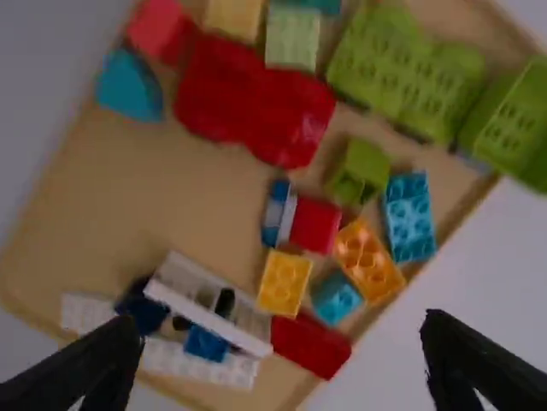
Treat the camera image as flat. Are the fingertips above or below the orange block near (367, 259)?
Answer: below
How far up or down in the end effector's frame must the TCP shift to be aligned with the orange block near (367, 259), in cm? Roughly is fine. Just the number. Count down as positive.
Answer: 7
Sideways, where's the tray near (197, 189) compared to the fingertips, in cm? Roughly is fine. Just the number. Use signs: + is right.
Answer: -6
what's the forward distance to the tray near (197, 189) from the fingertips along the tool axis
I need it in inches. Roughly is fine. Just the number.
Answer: 6
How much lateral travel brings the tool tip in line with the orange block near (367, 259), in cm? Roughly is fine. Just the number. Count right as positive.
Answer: 6
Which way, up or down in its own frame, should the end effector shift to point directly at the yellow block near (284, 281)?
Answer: down
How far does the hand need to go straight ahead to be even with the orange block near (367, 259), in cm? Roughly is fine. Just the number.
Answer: 13
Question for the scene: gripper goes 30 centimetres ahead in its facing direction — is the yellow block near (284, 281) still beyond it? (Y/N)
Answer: N
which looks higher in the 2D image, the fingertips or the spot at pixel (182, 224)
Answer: the spot at pixel (182, 224)
